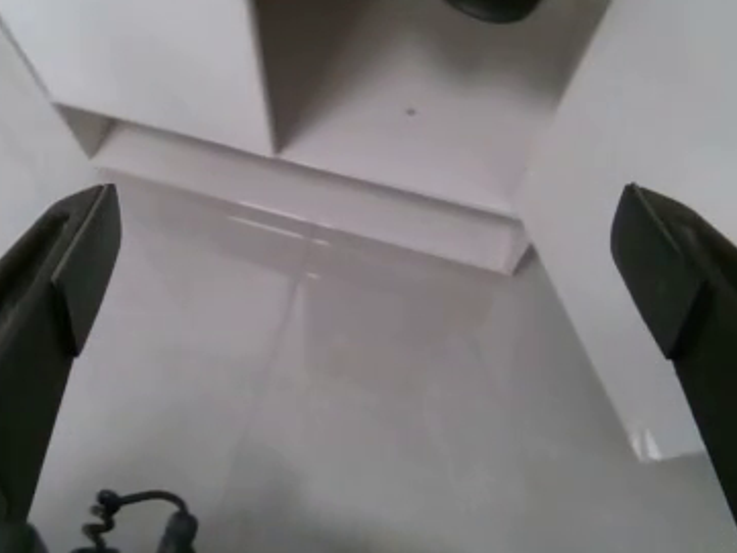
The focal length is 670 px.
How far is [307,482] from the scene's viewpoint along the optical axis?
0.782 m

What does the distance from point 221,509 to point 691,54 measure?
0.651 meters

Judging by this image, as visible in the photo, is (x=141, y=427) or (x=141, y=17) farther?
(x=141, y=427)

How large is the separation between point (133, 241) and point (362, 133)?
348 mm

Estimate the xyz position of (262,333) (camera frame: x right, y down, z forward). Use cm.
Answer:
(-13.5, 7.1, 83.6)

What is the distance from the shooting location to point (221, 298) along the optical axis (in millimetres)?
848

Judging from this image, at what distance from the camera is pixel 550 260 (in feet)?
2.180

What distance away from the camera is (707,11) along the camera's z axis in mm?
377

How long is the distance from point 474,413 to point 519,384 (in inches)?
2.57

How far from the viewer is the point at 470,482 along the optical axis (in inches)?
31.04

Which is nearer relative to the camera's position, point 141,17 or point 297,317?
point 141,17

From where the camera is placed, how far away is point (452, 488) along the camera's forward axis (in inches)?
30.91

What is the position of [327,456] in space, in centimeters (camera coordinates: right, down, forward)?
(-5.0, 21.0, 79.2)

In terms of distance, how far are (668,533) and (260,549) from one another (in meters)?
0.452

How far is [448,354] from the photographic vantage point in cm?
83.5

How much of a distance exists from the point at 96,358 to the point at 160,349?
0.079m

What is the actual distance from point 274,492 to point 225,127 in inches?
16.45

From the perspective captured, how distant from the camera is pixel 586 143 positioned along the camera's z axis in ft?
1.764

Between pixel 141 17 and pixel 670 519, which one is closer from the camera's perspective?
pixel 141 17

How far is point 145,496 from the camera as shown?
2.504 ft

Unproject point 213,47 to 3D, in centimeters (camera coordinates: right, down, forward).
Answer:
(-13.8, -20.2, 57.2)
